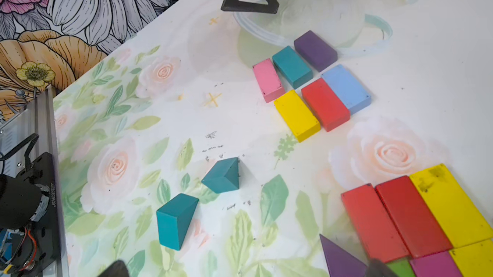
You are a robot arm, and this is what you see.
[request] The teal block at pixel (174, 215): left or right of the hand?
[reply] Left
[request] left or right of the jaws: the purple triangle
[reply] Right
[request] How far to go forward till I'm level with the teal block at pixel (174, 215), in millimeters?
[reply] Roughly 139 mm
